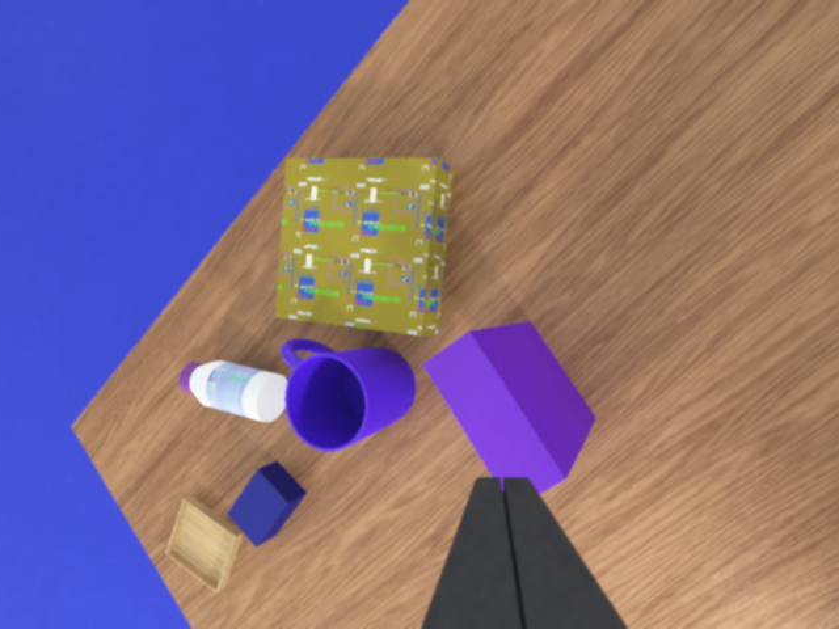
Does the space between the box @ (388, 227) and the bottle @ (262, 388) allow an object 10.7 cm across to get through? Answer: no
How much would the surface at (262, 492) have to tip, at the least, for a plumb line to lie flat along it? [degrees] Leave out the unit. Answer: 90
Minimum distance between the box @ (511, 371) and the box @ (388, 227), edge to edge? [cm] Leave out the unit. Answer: 5.1
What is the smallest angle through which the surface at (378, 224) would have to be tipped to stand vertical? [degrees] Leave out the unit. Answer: 90
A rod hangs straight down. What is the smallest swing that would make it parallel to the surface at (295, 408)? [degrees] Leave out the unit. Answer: 1
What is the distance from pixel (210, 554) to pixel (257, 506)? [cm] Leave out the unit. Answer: 11.3
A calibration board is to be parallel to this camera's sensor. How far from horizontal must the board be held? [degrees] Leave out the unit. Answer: 24
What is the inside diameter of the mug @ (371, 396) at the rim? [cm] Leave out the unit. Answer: 6.7
